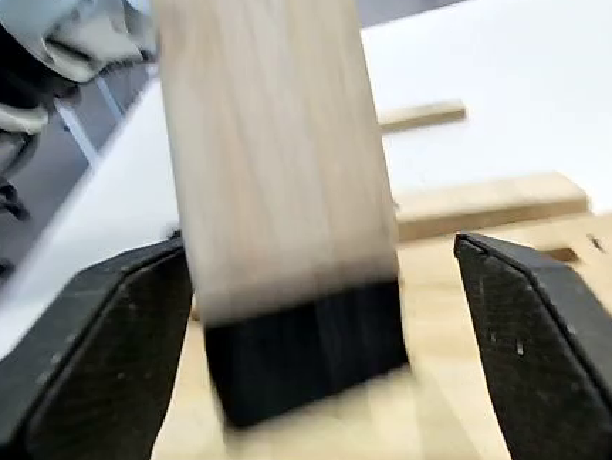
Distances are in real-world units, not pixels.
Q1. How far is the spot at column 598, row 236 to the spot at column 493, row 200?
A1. 5.6 centimeters

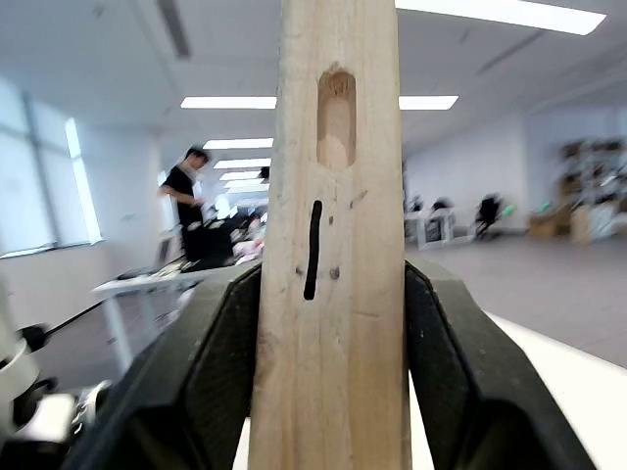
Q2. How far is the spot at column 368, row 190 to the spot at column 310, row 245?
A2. 2.3 centimeters

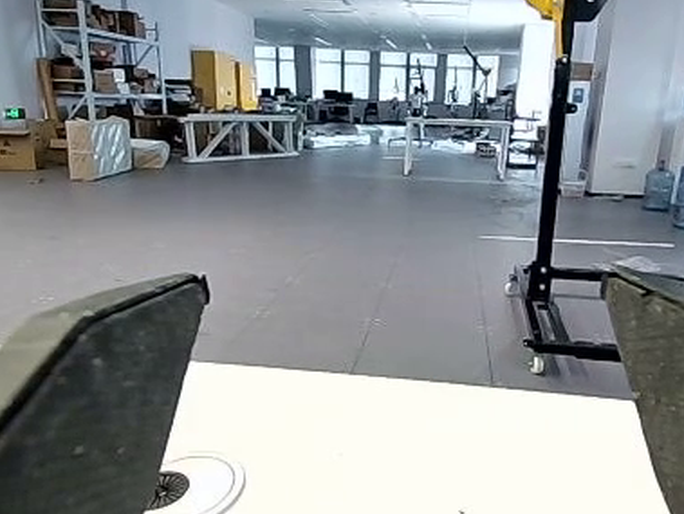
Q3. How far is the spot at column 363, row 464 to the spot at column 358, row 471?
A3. 0.8 centimeters

